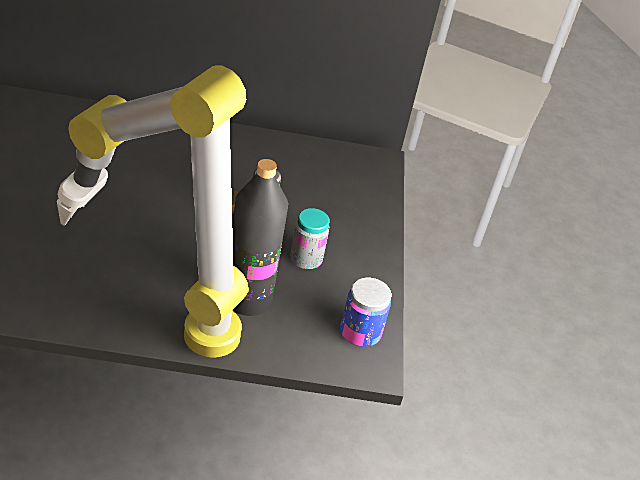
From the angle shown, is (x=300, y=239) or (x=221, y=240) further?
(x=300, y=239)

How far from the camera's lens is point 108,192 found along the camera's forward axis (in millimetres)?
1832

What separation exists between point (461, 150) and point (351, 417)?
1382 millimetres

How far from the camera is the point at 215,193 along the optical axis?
1.362 metres

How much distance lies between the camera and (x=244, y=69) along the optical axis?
6.918 ft

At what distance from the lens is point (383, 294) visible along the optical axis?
1.586 metres

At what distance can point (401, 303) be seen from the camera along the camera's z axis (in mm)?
1728

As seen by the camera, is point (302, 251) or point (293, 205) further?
point (293, 205)

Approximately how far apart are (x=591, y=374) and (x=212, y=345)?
160.8 centimetres

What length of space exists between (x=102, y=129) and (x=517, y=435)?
1.624 m

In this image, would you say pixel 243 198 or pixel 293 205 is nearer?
pixel 243 198

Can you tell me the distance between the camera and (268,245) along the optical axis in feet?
5.041

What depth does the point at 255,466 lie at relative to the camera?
2.368 m

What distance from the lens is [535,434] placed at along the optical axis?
8.468 feet

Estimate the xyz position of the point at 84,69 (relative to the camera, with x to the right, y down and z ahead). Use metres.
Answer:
(-0.548, -0.396, 2.139)

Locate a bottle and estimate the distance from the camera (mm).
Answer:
(259, 237), 1518 mm

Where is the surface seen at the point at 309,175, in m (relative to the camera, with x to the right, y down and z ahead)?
(-0.022, -0.138, 1.968)

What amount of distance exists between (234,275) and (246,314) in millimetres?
149
